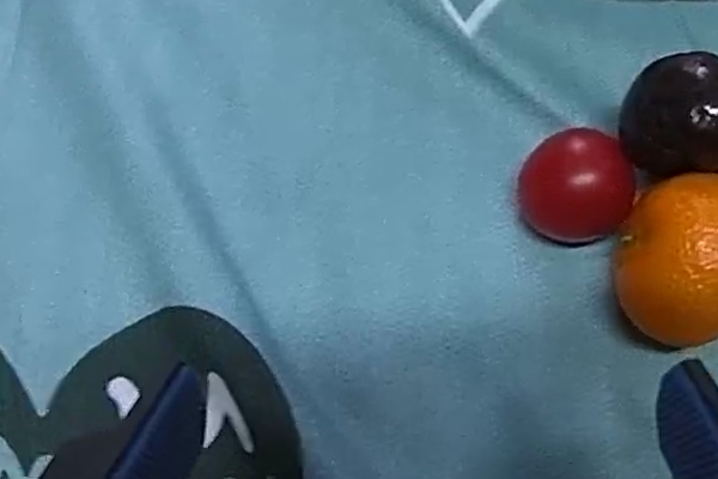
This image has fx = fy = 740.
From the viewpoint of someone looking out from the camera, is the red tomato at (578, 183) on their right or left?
right
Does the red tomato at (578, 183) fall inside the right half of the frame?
yes
